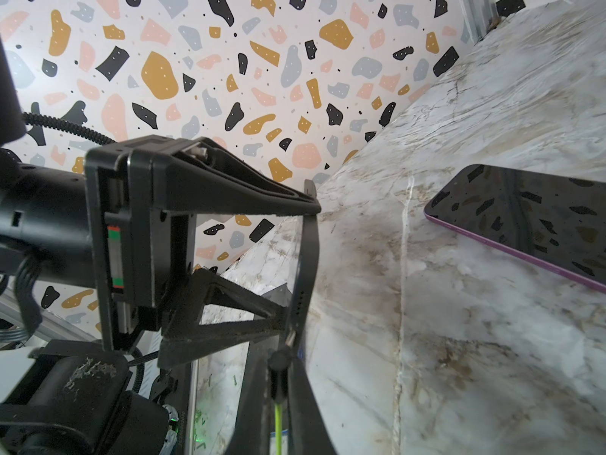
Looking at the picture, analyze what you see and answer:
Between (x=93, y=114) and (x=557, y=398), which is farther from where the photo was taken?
(x=93, y=114)

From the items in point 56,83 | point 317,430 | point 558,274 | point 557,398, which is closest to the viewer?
point 317,430

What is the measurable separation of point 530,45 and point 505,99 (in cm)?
11.7

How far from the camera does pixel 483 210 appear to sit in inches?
9.17

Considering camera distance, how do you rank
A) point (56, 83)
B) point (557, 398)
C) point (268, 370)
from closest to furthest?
point (268, 370)
point (557, 398)
point (56, 83)

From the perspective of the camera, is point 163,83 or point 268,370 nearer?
point 268,370

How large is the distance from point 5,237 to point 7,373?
7.16 inches

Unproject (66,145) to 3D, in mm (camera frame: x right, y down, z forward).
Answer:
(-406, -131, 400)

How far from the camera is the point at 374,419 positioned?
181mm

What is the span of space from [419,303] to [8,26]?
63.5 cm

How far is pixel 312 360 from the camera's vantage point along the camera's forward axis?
0.780ft

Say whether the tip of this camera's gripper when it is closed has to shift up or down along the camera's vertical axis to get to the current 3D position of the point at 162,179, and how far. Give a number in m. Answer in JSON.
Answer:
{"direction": "up", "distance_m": 0.068}

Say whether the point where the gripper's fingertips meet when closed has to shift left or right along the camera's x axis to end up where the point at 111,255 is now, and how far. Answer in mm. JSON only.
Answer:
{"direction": "left", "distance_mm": 76}

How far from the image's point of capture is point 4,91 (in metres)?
0.101

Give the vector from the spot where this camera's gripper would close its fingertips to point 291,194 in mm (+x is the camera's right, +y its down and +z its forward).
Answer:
(2, -67, 43)

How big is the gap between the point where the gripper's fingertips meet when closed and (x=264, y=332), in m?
0.059

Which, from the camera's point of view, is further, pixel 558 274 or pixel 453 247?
pixel 453 247

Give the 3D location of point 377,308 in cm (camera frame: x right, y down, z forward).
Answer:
(6.5, 6.7, 23.7)

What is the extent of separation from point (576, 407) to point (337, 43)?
0.526 metres

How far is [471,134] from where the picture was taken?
32.1 cm

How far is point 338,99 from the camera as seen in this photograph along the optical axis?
20.09 inches

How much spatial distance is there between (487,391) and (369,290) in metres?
0.107

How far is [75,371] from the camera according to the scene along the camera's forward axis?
20.8cm

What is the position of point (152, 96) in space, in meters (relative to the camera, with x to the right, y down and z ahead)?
(-0.262, -0.210, 0.416)

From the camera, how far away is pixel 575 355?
0.500 ft

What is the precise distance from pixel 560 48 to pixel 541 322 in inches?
13.35

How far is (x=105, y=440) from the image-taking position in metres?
0.209
